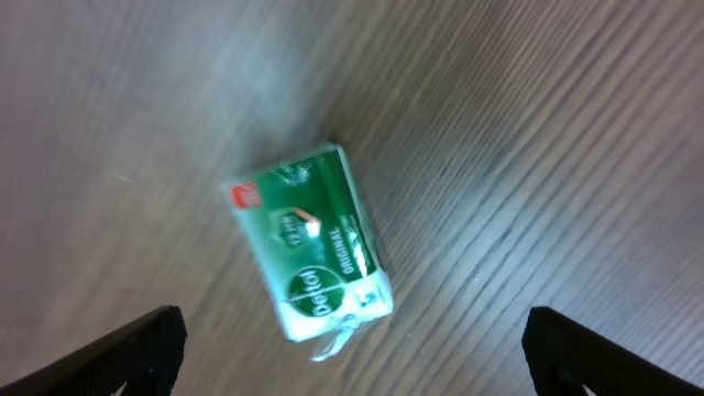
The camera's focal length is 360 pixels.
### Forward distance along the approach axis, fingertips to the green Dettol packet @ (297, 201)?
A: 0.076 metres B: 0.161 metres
A

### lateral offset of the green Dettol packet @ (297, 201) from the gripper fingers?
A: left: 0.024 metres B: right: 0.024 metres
A

